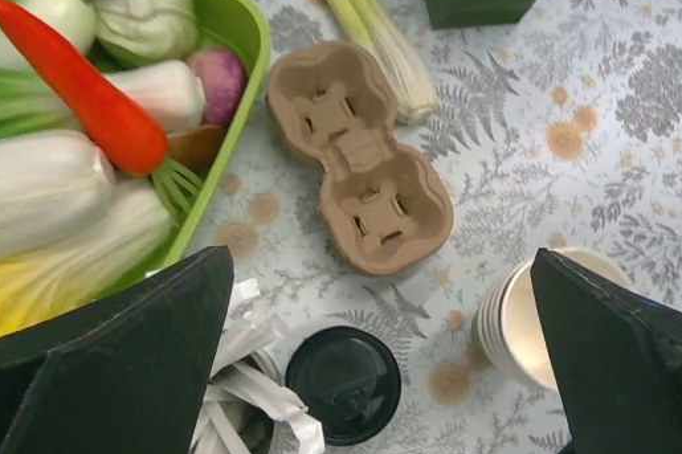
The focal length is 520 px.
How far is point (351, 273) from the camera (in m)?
0.493
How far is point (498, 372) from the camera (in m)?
0.494
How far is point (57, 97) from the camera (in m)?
0.360
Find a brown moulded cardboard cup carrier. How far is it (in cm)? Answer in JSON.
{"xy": [387, 209], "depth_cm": 48.7}
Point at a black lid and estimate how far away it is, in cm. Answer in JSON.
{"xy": [342, 372], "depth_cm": 42.9}
